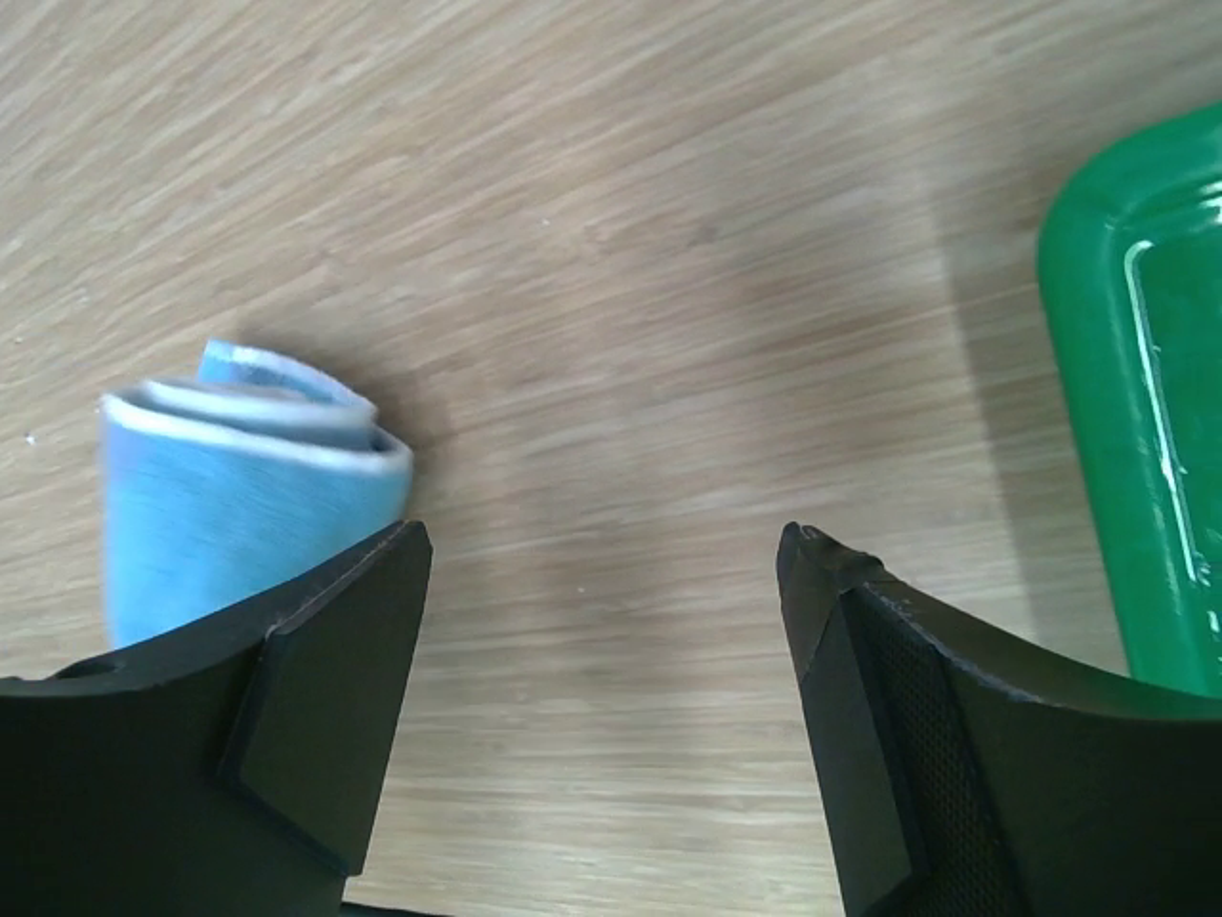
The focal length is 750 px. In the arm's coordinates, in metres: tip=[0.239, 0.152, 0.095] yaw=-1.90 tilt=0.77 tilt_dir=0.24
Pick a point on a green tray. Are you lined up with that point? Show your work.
Green tray: pixel (1165, 558)
Going straight down, the gripper lands at: (734, 458)
Error right in the picture ≈ 0.101 m
Error up in the picture ≈ -0.001 m
Picture right, in the arm's axes = (cos(yaw), sin(yaw)) = (cos(-1.90), sin(-1.90)) = (-0.323, -0.946)
Picture up, in the arm's axes = (-sin(yaw), cos(yaw)) = (0.946, -0.323)
Move = error right × picture right + error up × picture up = 0.101 × (-0.323, -0.946) + (-0.001) × (0.946, -0.323) = (-0.034, -0.095) m
Target = tip + move = (0.239, 0.152) + (-0.034, -0.095) = (0.205, 0.057) m
Length of the move = √((-0.034)² + (-0.095)²) = 0.101 m
Lined up (within 0.02 m)? 0.101 ≥ 0.02, so no
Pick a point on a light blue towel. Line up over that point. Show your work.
Light blue towel: pixel (249, 469)
Going straight down, the gripper lands at: (734, 458)
Error right in the picture ≈ -0.122 m
Error up in the picture ≈ -0.002 m
Picture right, in the arm's axes = (cos(yaw), sin(yaw)) = (cos(-1.90), sin(-1.90)) = (-0.323, -0.946)
Picture up, in the arm's axes = (-sin(yaw), cos(yaw)) = (0.946, -0.323)
Move = error right × picture right + error up × picture up = -0.122 × (-0.323, -0.946) + (-0.002) × (0.946, -0.323) = (0.038, 0.116) m
Target = tip + move = (0.239, 0.152) + (0.038, 0.116) = (0.277, 0.268) m
Length of the move = √(0.038² + 0.116²) = 0.122 m
Lined up before the move (within 0.02 m)? 0.122 ≥ 0.02, so no
